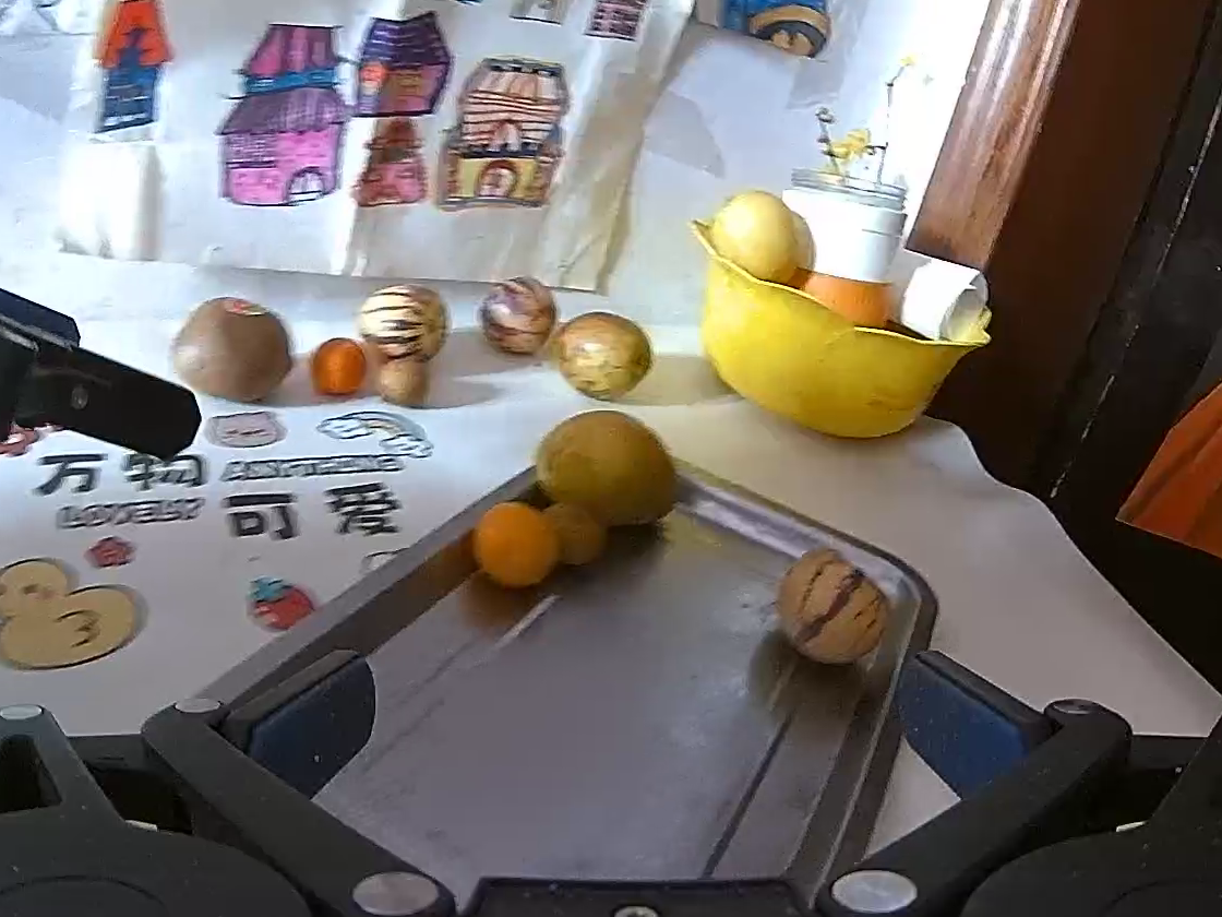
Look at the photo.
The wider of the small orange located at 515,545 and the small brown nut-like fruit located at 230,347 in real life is the small brown nut-like fruit.
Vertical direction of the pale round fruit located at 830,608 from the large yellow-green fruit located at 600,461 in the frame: down
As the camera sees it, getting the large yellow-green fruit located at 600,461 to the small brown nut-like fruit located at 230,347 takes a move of 18.8 centimeters left, 5.7 centimeters up and 1.1 centimeters forward.
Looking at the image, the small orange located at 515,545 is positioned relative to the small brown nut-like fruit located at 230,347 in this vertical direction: down.
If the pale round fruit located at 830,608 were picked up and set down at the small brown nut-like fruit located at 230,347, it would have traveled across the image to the left.
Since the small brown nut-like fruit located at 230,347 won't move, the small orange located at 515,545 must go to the left in the image to meet it.
